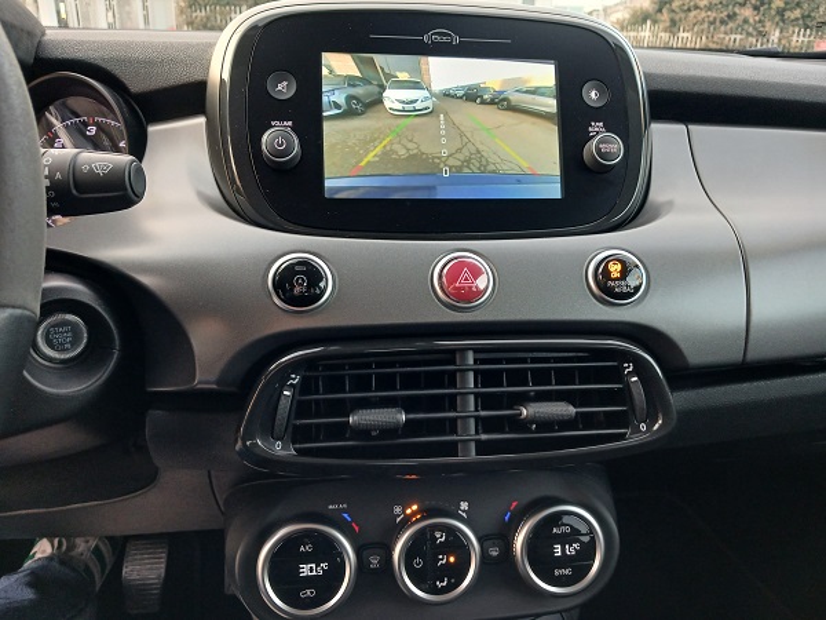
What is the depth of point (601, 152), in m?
0.411
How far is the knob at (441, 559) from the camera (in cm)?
44.6
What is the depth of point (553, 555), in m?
0.448
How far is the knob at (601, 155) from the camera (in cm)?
41.9
